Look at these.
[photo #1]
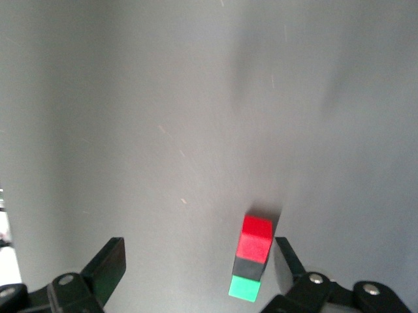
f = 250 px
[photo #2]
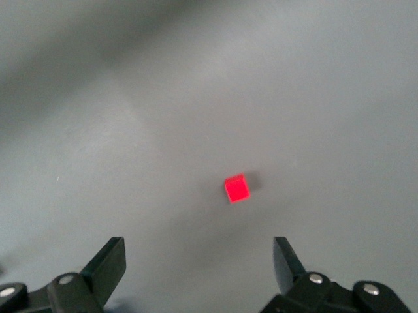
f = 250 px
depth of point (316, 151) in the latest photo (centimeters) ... 44
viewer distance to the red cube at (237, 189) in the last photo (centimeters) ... 43
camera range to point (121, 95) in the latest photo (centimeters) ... 45
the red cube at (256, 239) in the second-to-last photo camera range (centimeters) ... 27
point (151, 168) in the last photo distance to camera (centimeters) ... 47
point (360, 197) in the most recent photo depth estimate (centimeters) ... 45
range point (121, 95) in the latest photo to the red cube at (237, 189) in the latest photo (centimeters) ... 26
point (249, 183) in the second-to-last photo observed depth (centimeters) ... 29
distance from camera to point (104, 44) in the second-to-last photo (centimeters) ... 27
